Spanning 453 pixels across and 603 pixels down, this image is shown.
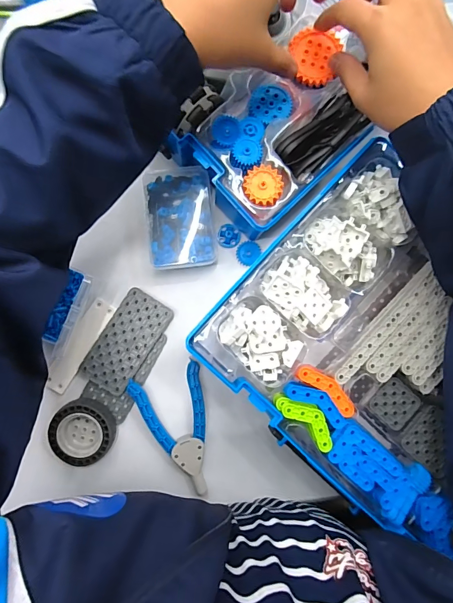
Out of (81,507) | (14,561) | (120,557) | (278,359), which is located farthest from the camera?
(278,359)

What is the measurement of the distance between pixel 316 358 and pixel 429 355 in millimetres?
105

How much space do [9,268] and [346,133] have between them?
0.958ft

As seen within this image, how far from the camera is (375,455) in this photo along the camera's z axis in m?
0.321

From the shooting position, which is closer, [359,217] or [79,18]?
[79,18]

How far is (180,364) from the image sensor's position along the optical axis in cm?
37.7

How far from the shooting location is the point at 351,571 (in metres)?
0.211

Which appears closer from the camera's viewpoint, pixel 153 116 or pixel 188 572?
pixel 188 572

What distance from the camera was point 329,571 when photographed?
21.5cm

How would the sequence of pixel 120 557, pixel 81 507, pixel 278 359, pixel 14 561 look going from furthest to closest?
pixel 278 359 > pixel 81 507 > pixel 120 557 > pixel 14 561

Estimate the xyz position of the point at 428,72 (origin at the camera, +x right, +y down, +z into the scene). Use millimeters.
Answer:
(132, -149, 238)

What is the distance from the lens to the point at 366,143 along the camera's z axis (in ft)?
1.068

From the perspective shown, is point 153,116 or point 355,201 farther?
point 355,201

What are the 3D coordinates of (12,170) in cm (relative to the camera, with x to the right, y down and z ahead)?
(-12.1, -7.4, 20.6)

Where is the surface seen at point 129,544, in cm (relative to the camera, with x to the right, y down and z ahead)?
(-5.7, 14.2, 21.3)

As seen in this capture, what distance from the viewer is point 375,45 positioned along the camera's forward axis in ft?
0.829

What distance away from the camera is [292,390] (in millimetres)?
318

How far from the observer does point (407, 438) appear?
33.4 centimetres

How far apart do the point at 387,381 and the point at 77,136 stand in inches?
12.12

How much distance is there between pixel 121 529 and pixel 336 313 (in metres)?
0.230

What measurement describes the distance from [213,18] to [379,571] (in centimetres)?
35.3

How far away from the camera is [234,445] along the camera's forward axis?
372mm

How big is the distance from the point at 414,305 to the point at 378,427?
11.6cm
